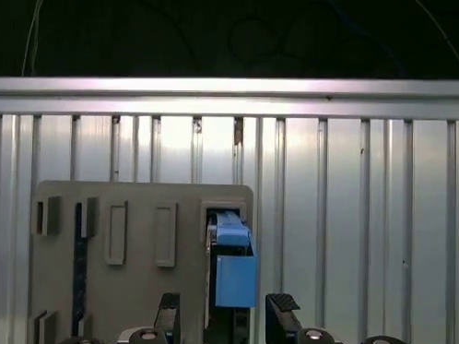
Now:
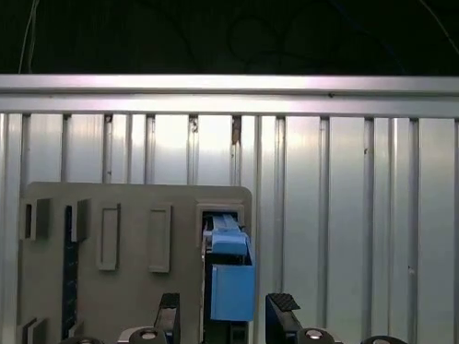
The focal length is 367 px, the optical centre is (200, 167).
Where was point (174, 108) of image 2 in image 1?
[179, 110]
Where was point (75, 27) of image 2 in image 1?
[77, 28]
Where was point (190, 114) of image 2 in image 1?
[194, 116]
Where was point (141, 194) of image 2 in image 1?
[147, 192]
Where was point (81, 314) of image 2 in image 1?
[90, 308]
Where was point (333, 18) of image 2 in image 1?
[332, 20]
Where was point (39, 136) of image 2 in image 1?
[49, 137]
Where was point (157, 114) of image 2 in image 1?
[162, 116]
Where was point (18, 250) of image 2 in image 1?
[29, 246]
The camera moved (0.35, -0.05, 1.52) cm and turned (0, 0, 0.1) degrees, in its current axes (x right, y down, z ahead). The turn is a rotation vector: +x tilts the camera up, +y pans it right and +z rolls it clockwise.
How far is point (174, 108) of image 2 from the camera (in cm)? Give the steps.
In image 1: (179, 110)
Lens distortion: small
With the camera's turn undone = (179, 110) rotated by (0, 0, -0.1) degrees = (179, 110)
Parallax in x = 179 - 174 = 5 px, too small to triangulate
Depth ≈ 34.1 cm
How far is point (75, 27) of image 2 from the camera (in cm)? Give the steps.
In image 1: (77, 28)
Lens distortion: small
With the camera's turn undone = (77, 28) rotated by (0, 0, -0.1) degrees = (77, 28)
Parallax in x = 77 - 75 = 2 px, too small to triangulate
Depth ≈ 122.0 cm
